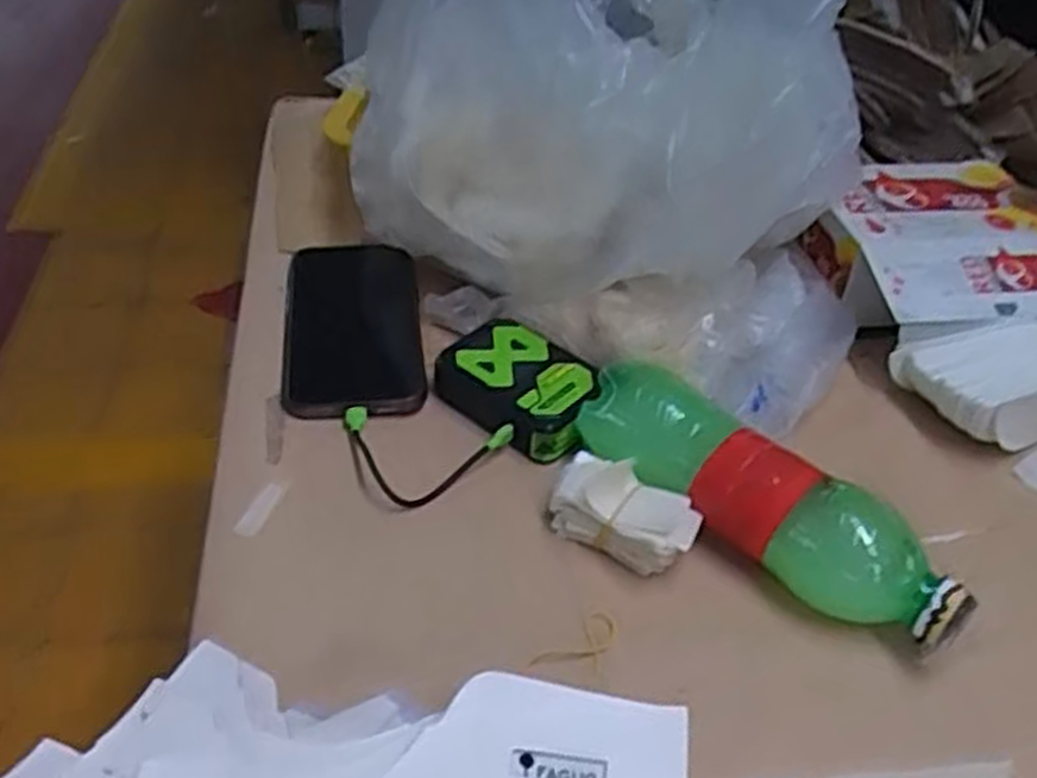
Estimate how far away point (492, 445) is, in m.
0.509
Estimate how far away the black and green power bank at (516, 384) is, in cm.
53.9
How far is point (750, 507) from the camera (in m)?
0.440
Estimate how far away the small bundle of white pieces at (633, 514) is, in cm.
46.7
